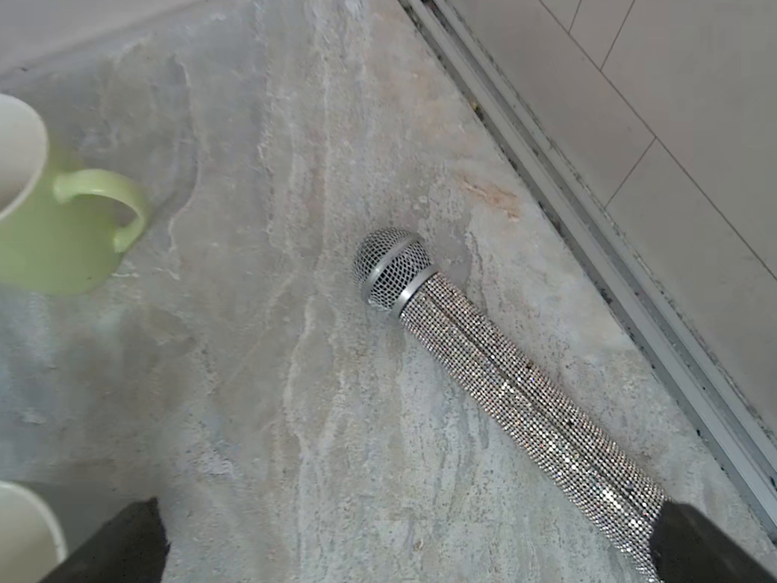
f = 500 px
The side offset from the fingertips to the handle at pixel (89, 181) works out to seventeen centimetres to the left.
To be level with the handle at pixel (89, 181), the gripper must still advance eighteen centimetres.
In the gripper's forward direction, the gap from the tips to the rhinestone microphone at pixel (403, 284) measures nineteen centimetres.
